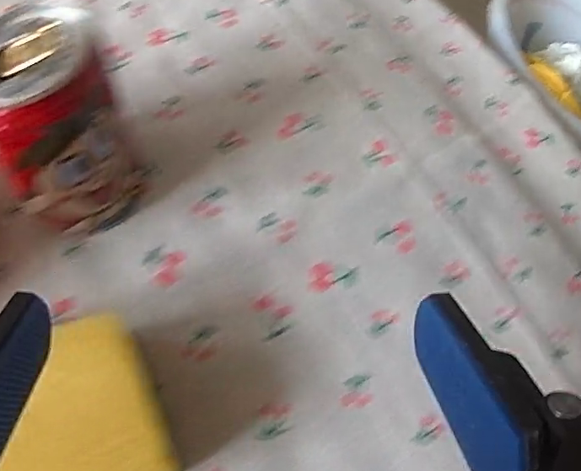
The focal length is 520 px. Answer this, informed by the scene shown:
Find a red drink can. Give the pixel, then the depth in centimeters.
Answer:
(51,138), 14.2 centimeters

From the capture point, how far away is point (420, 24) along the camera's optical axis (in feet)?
0.970

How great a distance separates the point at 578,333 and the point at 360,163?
0.133 meters

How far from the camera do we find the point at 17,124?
0.134 m

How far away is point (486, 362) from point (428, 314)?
0.89 inches

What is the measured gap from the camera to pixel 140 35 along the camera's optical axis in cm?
24.7

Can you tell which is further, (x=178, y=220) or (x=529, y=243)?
(x=529, y=243)

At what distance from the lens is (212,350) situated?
18.8cm

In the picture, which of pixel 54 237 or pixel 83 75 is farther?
pixel 54 237

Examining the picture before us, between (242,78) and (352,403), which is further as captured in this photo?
(242,78)

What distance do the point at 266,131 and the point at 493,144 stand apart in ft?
0.403

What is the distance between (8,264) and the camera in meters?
0.187

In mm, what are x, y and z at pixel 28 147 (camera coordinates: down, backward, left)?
(-25, -141, 79)

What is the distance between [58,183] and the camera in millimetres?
157

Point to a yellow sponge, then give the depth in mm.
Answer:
(92, 426), 141 mm

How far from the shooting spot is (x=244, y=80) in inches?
9.66

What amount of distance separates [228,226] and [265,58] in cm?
9.7

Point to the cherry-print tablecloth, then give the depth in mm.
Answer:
(336, 38), 268 mm

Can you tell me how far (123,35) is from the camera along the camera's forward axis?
0.806 feet

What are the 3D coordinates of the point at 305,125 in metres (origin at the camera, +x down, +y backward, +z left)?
(-0.051, -0.239, -0.007)
